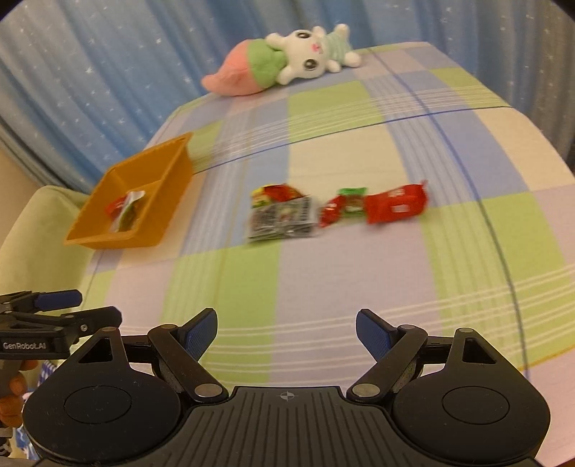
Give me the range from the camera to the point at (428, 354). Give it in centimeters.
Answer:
8.0 cm.
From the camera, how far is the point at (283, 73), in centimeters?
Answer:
49.5 cm.
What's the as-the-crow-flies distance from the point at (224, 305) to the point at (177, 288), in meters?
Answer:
0.080 m.
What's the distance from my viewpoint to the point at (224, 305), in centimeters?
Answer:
27.4 cm.
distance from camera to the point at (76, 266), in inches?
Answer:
40.9 in.
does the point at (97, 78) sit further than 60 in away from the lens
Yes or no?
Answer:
No.
